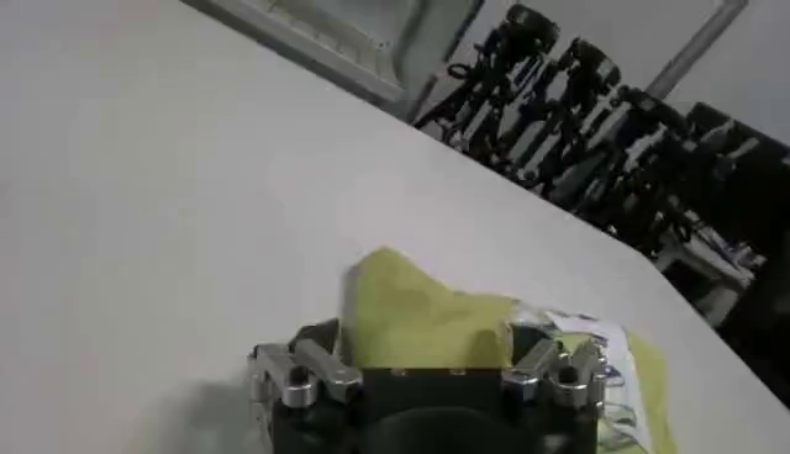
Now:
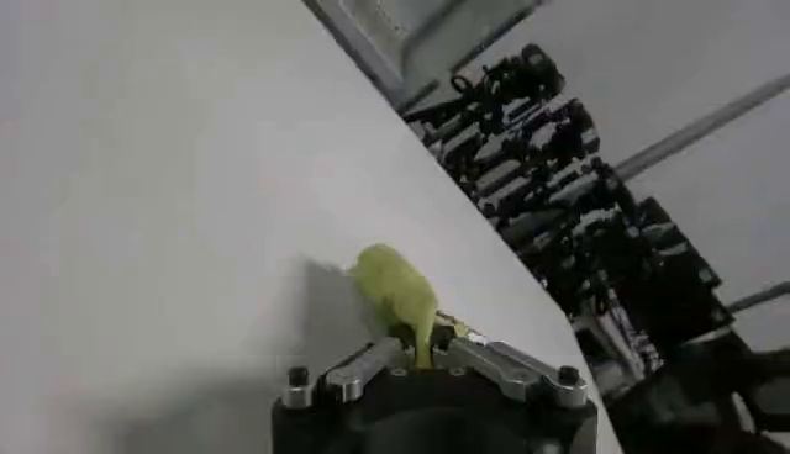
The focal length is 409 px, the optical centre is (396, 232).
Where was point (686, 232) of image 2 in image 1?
[753, 124]
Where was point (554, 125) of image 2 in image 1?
[565, 72]
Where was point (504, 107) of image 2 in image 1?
[508, 76]
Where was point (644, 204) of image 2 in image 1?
[692, 112]
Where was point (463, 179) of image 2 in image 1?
[493, 158]
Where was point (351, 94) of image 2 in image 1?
[356, 122]
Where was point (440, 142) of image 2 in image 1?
[458, 132]
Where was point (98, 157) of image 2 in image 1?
[168, 251]
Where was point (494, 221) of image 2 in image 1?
[538, 188]
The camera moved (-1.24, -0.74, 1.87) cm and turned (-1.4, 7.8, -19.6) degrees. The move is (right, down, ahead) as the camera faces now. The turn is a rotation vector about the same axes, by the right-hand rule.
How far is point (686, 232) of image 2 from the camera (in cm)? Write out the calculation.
Match in image 1: (753, 124)
Lens distortion: small
Corrected for the turn = (753, 124) rotated by (1.4, -7.8, 19.6) degrees = (681, 230)
Disparity in x = 681 - 686 = -5 px, too small to triangulate
Estimated depth ~ 210.3 cm
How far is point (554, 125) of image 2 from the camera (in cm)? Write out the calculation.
Match in image 1: (565, 72)
Lens distortion: small
Corrected for the turn = (565, 72) rotated by (1.4, -7.8, 19.6) degrees = (548, 123)
Disparity in x = 548 - 554 = -6 px, too small to triangulate
Estimated depth ~ 136.0 cm
